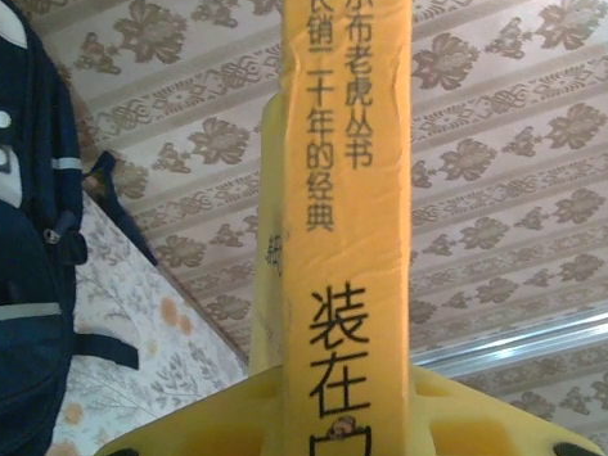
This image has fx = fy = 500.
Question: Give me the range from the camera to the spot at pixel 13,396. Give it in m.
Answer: 0.344 m.

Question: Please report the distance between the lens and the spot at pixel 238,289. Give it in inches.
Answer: 30.6 in.

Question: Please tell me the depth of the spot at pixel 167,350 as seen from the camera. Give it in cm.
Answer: 65.5 cm.

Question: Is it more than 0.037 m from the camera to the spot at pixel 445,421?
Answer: Yep.

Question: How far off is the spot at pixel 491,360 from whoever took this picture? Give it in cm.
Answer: 88.7 cm.

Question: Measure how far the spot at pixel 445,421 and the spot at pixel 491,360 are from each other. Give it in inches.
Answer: 35.5 in.

